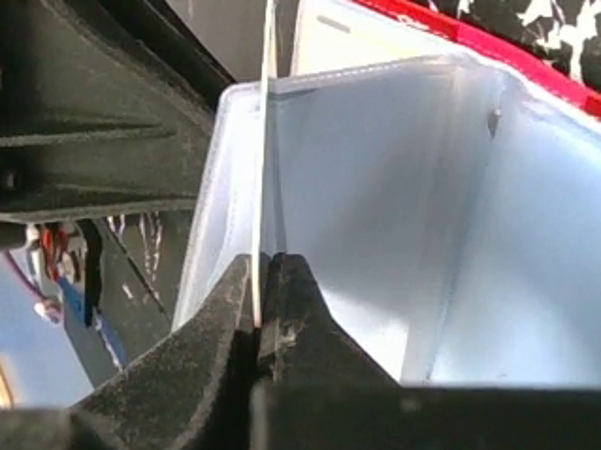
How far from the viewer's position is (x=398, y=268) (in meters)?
0.179

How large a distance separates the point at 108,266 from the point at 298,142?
1.048 feet

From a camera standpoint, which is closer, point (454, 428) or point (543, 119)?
point (454, 428)

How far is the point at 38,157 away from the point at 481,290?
12.6 centimetres

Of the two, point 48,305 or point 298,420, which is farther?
point 48,305

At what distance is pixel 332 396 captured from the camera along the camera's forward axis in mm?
34

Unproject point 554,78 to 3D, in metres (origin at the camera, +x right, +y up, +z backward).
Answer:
(0.050, 0.029, -0.159)

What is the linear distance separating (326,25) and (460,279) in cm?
7.9

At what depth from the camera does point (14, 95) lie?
0.211 m

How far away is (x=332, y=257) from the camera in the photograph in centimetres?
17.6

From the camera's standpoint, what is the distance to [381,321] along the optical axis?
0.183 m

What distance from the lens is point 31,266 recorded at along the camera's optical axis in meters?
0.618

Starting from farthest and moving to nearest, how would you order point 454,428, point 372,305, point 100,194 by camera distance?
1. point 100,194
2. point 372,305
3. point 454,428

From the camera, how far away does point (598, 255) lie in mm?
145

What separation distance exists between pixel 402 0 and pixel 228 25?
0.312 feet

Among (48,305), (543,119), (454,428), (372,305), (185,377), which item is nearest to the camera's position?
(454,428)

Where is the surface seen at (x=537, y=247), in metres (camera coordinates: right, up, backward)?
(0.045, -0.004, -0.155)

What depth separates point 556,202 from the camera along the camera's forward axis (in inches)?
5.91

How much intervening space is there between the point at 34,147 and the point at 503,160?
0.425ft

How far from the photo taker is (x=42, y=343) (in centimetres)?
62.5

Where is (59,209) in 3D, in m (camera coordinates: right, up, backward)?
(-0.065, 0.004, -0.221)
